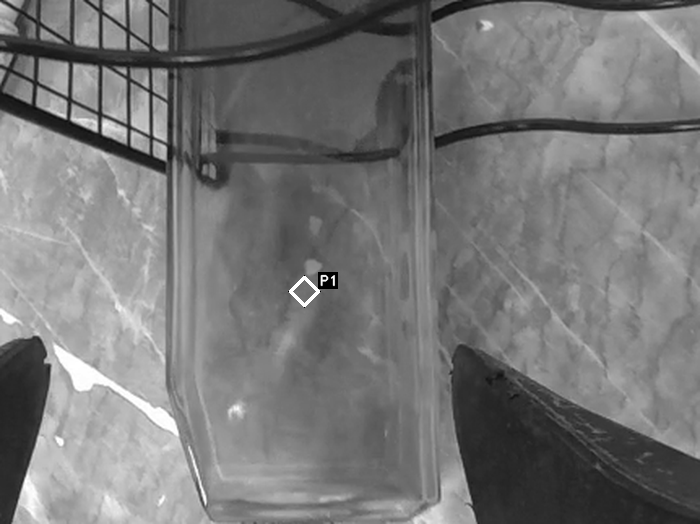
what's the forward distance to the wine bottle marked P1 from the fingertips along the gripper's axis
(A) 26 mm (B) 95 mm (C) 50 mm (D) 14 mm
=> D
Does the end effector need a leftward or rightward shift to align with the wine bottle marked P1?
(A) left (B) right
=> B
